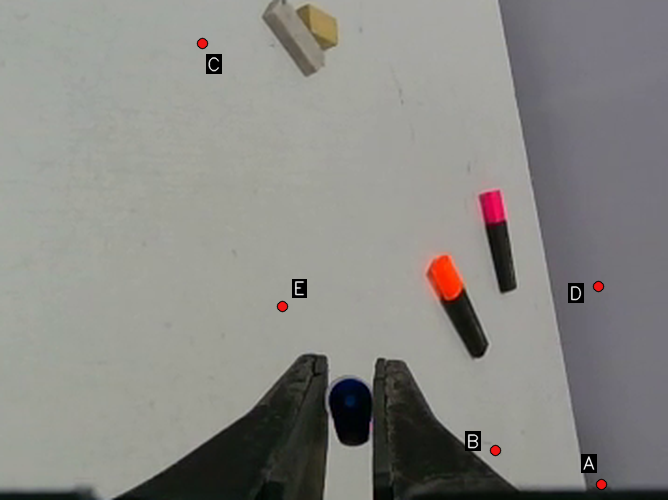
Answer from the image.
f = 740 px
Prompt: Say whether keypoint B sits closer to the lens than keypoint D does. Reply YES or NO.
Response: YES.

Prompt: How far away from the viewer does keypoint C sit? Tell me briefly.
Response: 46.8 cm, roughly.

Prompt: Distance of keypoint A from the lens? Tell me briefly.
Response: Maybe 90.7 cm.

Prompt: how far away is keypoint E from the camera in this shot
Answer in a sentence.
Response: It's roughly 48.2 cm from the lens.

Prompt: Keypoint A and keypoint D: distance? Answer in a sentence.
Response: My estimate is 25.7 cm.

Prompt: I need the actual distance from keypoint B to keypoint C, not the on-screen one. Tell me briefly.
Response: approx 45.3 cm

